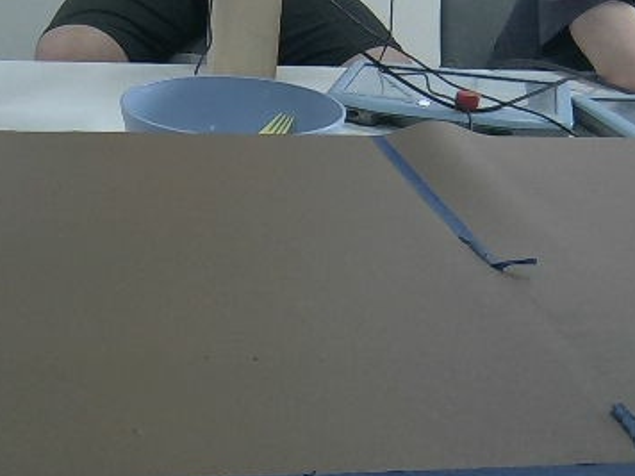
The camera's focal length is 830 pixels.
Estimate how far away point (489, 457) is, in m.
0.313
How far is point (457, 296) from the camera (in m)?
0.422
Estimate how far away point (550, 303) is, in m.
0.420
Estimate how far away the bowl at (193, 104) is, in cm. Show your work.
Actual size ≈ 19.6 cm
Edges: (122, 104), (339, 104)
Apparent size = 339 − 122 = 217 px
Depth = focal length × actual size / apparent size = 830 × 19.6 / 217 = 75.0 cm
